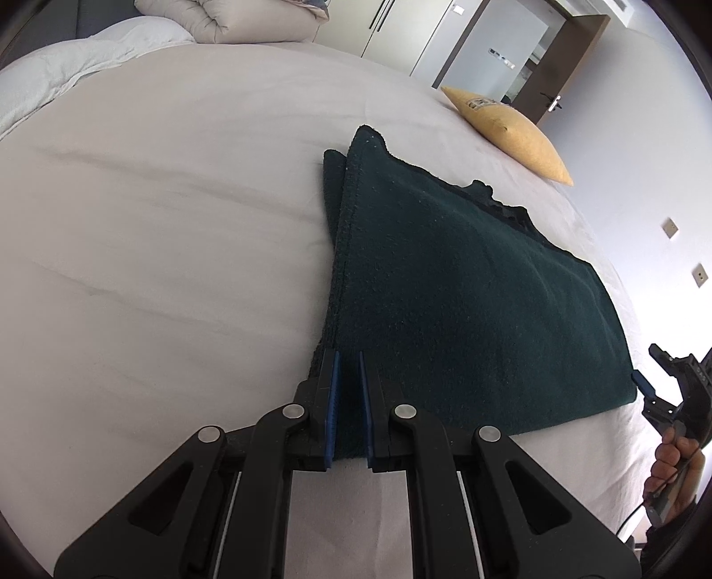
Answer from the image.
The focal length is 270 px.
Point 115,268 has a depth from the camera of 11 centimeters.
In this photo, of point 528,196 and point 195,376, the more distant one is point 528,196.
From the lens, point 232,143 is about 21 centimeters away.
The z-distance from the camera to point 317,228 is 18 centimeters.
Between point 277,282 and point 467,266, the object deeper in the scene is point 467,266.
